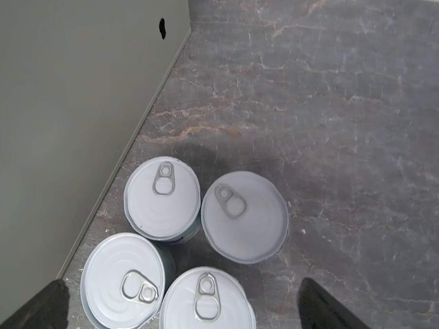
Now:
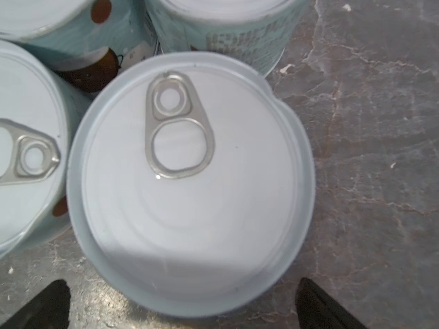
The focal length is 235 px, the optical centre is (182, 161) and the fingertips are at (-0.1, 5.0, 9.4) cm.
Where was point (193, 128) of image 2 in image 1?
[213, 301]
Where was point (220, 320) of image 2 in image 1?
out of view
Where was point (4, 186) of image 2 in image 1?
[132, 302]
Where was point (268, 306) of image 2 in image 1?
out of view
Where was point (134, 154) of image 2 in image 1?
[188, 305]
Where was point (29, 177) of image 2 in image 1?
[143, 301]
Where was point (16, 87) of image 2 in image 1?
[145, 258]
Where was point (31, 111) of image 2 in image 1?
[150, 271]
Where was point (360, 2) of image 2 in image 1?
[310, 230]
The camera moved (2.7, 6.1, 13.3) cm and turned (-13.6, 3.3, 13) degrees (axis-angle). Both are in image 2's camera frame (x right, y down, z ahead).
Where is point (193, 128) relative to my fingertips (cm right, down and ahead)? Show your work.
Same point in image 1: (213, 301)
Lens distortion: small, but non-square pixels can throw off triangulation
Estimated depth ≈ 7.5 cm
Right of the camera = (x - centre x) * depth / focal length = (193 - 182) * 7.5 / 235 = 0.4 cm
Down from the camera = (y - centre y) * depth / focal length = (128 - 161) * 7.5 / 235 = -1.1 cm
Offset = (right, down, depth) - fingertips = (0.4, -1.1, 7.5) - (-0.1, 5.0, 9.4) = (0.5, -6.1, -1.9) cm
Would the fingertips close on that exact spot? no
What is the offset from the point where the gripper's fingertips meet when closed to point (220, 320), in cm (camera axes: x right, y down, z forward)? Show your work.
Same point in image 1: out of view, so can't triangulate
Estimated depth ≈ 12.4 cm
Right of the camera ≈ 2.0 cm
Down from the camera ≈ 7.9 cm
Offset = (right, down, depth) - fingertips = (2.0, 7.9, 12.4) - (-0.1, 5.0, 9.4) = (2.1, 2.9, 3.0) cm
Would the fingertips close on that exact spot? no
